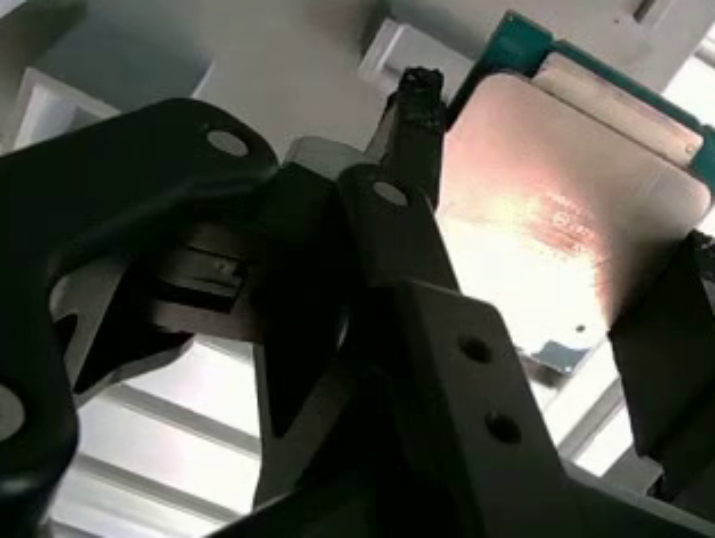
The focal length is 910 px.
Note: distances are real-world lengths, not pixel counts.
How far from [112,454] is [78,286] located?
268mm

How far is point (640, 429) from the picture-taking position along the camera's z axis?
13.4cm

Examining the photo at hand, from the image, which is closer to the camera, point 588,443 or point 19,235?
point 19,235

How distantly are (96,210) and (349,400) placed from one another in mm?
31

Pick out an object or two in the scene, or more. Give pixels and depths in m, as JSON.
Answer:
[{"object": "cpu", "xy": [563, 213], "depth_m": 0.140}]

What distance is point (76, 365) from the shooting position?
0.098m

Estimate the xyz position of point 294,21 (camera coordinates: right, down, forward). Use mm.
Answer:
(-15, -64, 237)

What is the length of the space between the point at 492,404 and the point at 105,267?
0.041 metres

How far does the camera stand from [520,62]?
0.131 meters

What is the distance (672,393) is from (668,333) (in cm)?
1.2

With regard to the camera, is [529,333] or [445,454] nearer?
[445,454]

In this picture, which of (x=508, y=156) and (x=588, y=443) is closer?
(x=508, y=156)

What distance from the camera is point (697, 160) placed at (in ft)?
0.438

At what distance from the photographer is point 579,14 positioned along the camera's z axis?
8.83 inches

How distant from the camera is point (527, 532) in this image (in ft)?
0.225

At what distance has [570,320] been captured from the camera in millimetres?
151

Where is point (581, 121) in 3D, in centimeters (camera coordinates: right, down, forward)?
(3.4, -2.2, 13.3)

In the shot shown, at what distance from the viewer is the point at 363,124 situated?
251 millimetres
